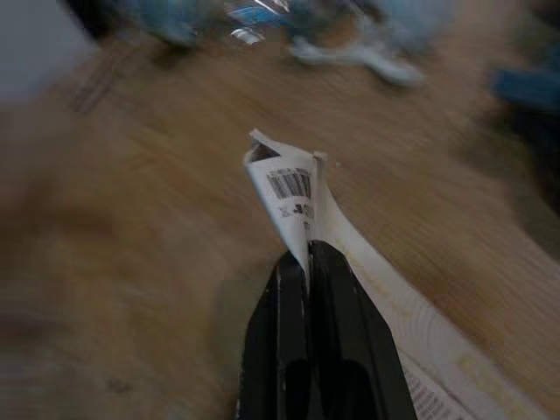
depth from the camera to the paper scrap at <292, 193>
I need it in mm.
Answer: 106 millimeters
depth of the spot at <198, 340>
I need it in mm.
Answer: 159 millimeters
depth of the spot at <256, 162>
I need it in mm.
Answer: 108 millimeters
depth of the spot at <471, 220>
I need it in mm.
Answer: 153 millimeters
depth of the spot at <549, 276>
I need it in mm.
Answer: 131 millimeters
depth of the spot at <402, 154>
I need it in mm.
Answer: 183 millimeters
